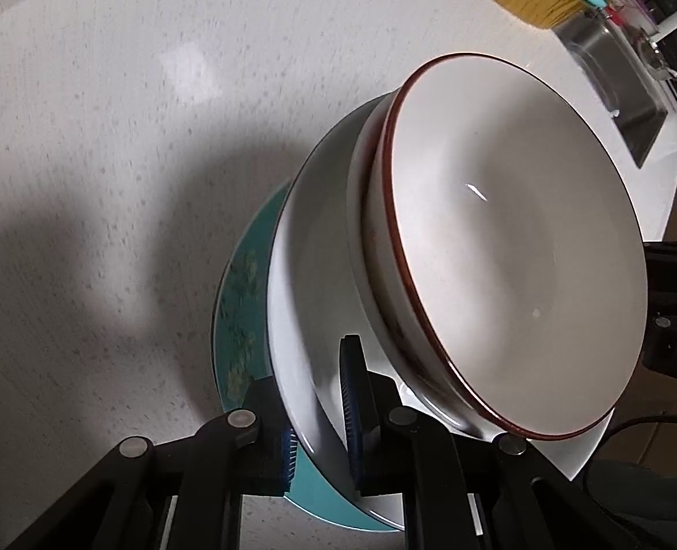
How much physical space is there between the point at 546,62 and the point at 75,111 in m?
0.523

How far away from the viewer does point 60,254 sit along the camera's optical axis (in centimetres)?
16.7

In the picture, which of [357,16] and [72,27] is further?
[357,16]

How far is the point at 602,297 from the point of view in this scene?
0.425ft

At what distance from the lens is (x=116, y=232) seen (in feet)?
0.593

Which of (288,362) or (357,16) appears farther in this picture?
(357,16)

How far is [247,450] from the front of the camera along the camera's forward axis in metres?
0.073

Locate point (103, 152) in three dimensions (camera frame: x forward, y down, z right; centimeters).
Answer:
(18.2, -7.7, -14.9)

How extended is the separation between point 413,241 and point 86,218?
0.186 metres

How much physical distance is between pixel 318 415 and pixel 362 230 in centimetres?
5.3

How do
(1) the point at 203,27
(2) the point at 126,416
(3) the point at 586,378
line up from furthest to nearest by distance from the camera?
(1) the point at 203,27 → (2) the point at 126,416 → (3) the point at 586,378

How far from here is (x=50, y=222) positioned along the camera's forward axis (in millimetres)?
166

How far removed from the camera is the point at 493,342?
0.139 m

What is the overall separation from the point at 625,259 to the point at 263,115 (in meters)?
0.228

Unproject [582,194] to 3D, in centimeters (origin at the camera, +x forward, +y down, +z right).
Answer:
(13.1, -3.5, 11.1)

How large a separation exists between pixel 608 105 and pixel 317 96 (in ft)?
3.529

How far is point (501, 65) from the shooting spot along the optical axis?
0.110m

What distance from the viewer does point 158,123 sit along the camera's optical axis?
19.6 centimetres

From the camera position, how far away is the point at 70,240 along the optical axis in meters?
0.170

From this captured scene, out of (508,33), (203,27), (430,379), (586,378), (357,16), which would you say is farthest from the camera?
(508,33)

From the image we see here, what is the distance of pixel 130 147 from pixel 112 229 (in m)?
0.055

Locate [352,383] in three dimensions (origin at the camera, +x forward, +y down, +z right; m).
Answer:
(0.092, 0.029, 0.004)

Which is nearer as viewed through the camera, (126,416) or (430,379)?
(430,379)
